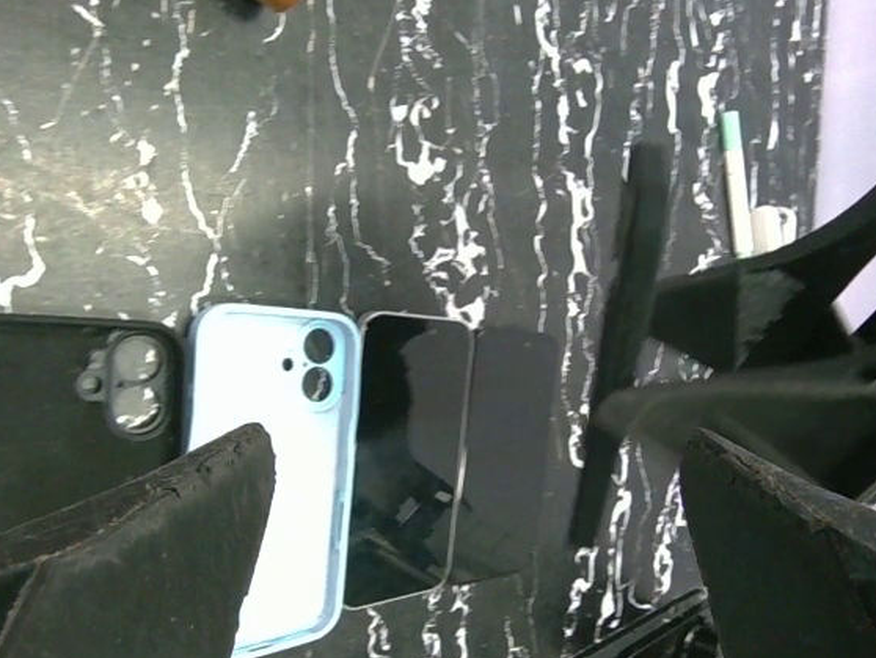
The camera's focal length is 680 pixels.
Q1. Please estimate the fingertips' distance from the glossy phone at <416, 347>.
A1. roughly 19.8 cm

